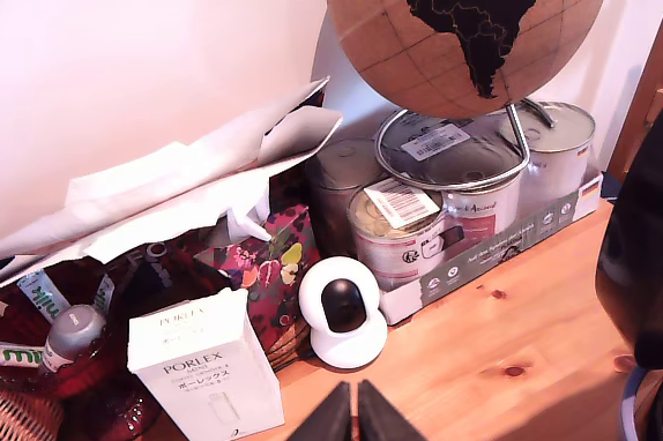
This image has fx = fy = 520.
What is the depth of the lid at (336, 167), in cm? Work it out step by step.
Actual size ~ 8.2 cm
Endpoints: (308, 177), (374, 156)
Apparent size = sqrt((374 - 308)**2 + (177 - 156)**2) = 69 px
Distance = focal length * actual size / apparent size = 520 * 8.2 / 69 = 61.8 cm
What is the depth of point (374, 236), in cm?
51.0
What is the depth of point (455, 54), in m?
0.416
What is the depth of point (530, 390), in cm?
51.0
